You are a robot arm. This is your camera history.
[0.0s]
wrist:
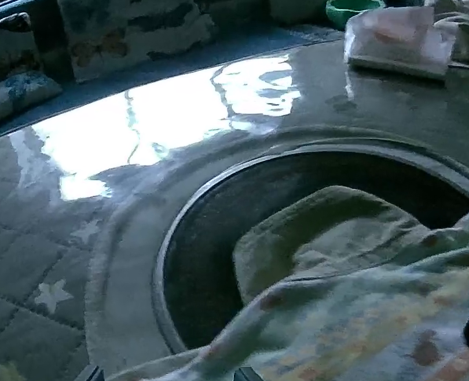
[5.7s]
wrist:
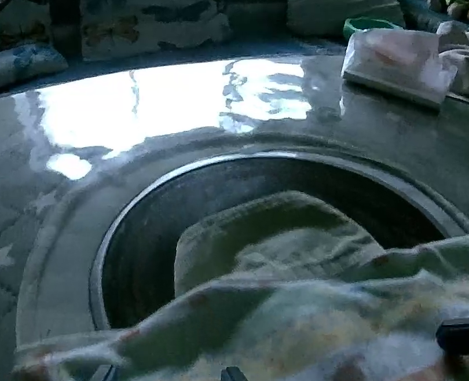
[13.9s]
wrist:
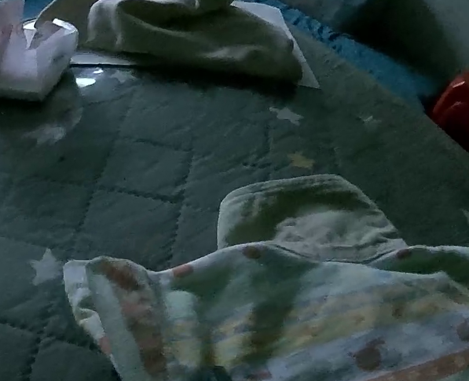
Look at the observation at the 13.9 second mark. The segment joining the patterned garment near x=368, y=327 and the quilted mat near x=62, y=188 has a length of 195 millimetres.
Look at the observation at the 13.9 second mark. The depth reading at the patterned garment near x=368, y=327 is 198 millimetres.
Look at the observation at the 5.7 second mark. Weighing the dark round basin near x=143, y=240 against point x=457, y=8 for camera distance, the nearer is the dark round basin near x=143, y=240.
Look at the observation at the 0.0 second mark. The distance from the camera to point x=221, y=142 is 362 millimetres.
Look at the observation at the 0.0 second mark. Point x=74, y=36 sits 1529 millimetres from the camera.
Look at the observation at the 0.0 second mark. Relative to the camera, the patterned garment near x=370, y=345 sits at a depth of 174 millimetres.
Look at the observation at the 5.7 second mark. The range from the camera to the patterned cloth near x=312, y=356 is 170 millimetres.
